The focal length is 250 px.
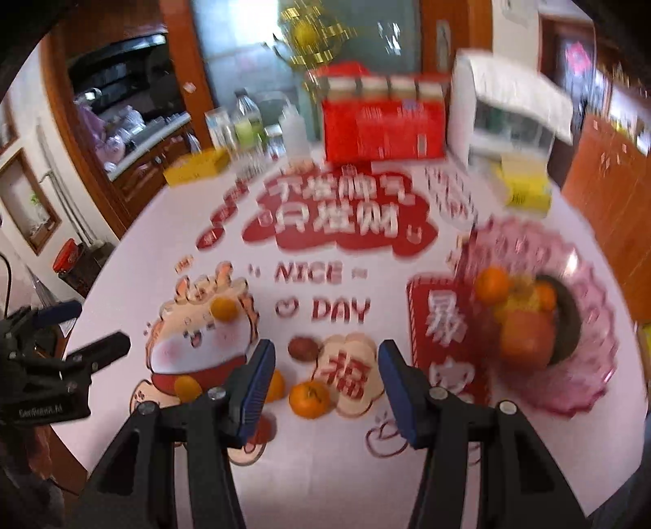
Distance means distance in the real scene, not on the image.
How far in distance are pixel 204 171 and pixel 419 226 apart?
0.531m

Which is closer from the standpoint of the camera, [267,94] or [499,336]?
[499,336]

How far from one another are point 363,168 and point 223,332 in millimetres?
425

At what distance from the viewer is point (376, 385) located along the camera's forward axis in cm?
23.5

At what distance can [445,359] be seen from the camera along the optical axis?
0.241 meters

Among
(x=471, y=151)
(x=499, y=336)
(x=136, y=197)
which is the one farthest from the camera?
(x=136, y=197)

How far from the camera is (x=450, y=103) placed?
0.430 meters

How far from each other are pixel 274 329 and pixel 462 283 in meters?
0.214

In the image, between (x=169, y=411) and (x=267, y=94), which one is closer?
(x=169, y=411)

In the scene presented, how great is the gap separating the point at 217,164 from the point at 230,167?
0.133 ft

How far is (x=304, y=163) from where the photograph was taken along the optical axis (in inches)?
21.00

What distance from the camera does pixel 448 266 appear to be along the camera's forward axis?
31.8 centimetres

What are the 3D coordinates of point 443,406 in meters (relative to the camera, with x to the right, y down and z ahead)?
(0.039, 0.042, 0.069)

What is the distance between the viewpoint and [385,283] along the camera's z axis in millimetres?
311

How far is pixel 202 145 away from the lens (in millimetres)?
627

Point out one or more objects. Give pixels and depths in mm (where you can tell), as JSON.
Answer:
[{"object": "cloth", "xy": [510, 87]}, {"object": "red carton", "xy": [383, 130], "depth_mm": 438}, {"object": "pink scalloped plate", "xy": [602, 334]}, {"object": "brown fruit", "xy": [302, 349], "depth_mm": 243}, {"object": "orange", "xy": [309, 399], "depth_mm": 202}]

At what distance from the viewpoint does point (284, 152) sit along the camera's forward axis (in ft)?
1.878

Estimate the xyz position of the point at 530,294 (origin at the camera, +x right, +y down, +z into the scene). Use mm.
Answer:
(227, 16, 207)
